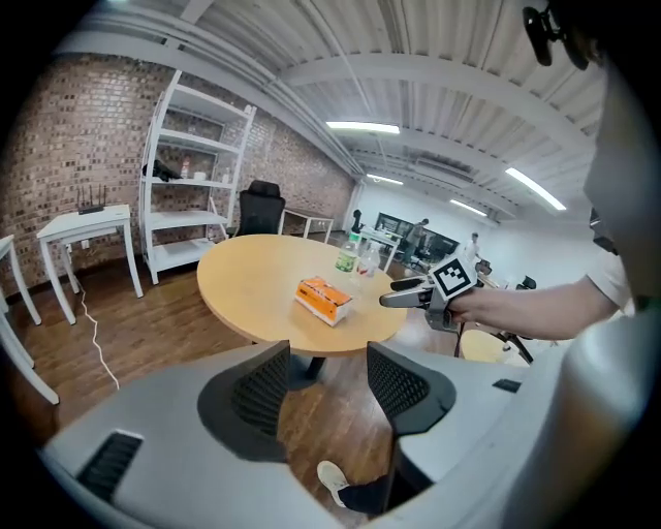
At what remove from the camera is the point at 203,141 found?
102.8cm

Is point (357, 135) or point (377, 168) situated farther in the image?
point (377, 168)

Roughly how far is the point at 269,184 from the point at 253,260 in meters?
1.257

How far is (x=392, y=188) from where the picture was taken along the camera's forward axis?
5.272 m

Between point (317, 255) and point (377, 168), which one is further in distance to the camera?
point (377, 168)

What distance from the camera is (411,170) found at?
12.435 ft

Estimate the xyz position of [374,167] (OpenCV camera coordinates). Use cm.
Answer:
(167.5, -355.4, 527.8)

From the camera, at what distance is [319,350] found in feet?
1.121

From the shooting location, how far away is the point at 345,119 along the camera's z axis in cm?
252.7

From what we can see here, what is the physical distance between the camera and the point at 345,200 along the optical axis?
19.764ft

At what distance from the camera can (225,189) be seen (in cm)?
200.8

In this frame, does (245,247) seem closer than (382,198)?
Yes

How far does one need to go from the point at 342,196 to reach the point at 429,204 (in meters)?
3.213

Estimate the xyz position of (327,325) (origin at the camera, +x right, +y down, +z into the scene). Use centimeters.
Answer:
(-0.6, 18.5, 42.9)

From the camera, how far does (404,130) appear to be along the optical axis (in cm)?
229.0

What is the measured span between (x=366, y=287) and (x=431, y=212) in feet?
18.798

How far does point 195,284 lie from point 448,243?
6773 millimetres

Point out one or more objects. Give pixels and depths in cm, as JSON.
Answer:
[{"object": "box", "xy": [322, 299], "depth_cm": 42.3}]
